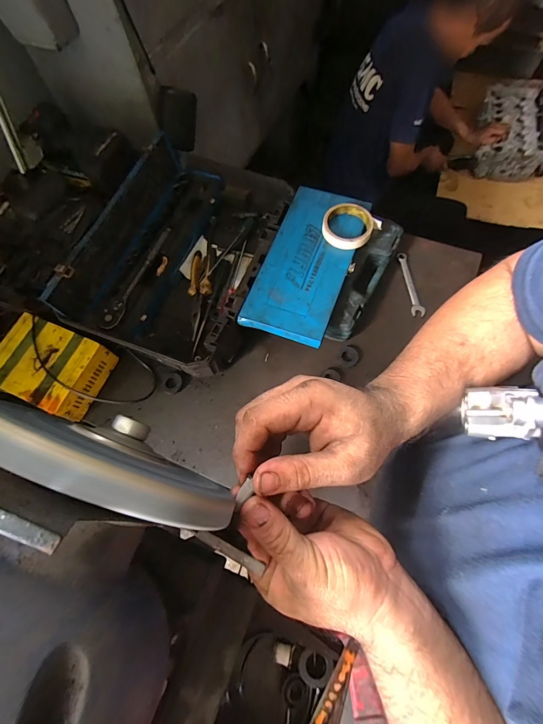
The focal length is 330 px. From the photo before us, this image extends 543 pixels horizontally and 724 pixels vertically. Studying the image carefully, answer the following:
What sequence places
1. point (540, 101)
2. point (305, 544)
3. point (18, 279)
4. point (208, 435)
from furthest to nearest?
point (540, 101), point (18, 279), point (208, 435), point (305, 544)

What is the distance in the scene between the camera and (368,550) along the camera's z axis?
0.220 metres

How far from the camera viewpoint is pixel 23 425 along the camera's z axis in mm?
120

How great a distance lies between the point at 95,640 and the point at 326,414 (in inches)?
5.90

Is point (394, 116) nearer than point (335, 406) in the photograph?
No

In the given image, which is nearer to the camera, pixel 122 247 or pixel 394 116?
pixel 122 247

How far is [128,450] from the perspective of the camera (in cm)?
16.0

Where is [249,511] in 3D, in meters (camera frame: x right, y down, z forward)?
(-0.013, 0.088, 0.193)

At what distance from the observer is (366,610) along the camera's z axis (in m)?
0.199

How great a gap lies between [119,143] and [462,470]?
2.687 feet

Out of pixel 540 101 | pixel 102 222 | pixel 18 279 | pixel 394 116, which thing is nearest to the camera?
pixel 102 222

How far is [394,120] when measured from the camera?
1.242m

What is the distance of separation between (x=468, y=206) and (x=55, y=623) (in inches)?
70.82

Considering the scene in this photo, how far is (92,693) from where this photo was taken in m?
0.117

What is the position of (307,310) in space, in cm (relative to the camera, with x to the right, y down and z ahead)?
(6.2, -8.8, 55.7)

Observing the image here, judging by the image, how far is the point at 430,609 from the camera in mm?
225

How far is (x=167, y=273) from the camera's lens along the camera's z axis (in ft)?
2.214

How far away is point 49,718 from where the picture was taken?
0.354 feet

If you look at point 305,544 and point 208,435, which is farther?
point 208,435

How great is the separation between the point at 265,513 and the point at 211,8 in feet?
3.501

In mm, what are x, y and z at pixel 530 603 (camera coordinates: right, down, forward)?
(151, 141, 192)

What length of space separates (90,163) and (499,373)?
78.9cm

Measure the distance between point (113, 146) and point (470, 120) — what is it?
1.412 m
